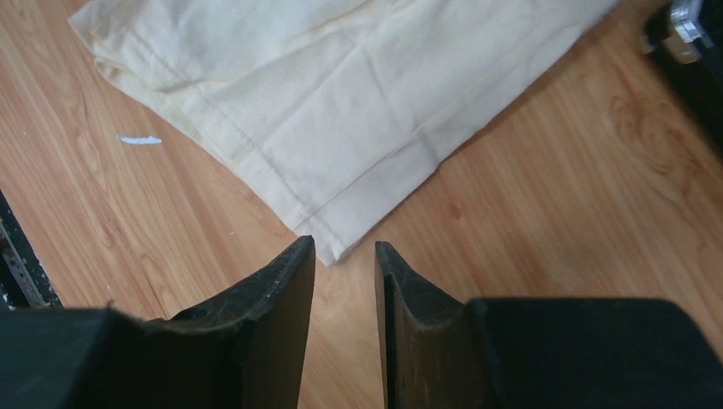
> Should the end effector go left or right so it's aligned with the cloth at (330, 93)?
Left.
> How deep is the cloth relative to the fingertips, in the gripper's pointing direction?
3.9 inches.
